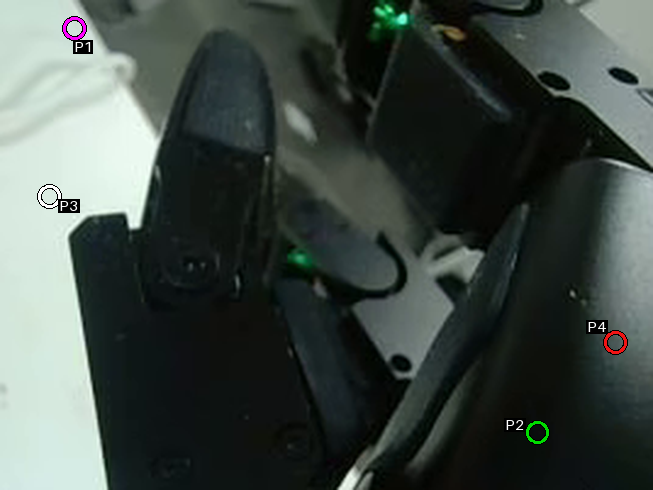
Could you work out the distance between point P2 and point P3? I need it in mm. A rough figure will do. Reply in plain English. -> 398 mm
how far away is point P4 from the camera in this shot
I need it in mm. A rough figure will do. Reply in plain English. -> Approximately 63 mm.
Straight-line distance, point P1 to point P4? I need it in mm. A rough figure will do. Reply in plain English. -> My estimate is 517 mm.
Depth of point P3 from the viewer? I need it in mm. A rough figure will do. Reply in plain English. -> It's about 415 mm away.
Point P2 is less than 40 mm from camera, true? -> No
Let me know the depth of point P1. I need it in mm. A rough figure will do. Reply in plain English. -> Estimated at 516 mm.
